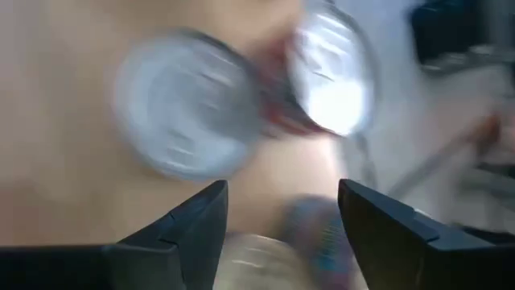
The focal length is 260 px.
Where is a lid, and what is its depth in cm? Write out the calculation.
Position in the image: (187, 105)
Edge pixels: (180, 30), (192, 179)
Size in pixels = sqrt((192 - 180)^2 + (179 - 30)^2) = 149 px
True size: about 8.2 cm
Distance from the camera = focal length * true size / size in pixels = 260 * 8.2 / 149 = 14.3 cm
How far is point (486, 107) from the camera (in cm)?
318.3
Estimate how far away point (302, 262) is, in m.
0.174
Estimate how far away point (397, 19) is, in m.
2.080
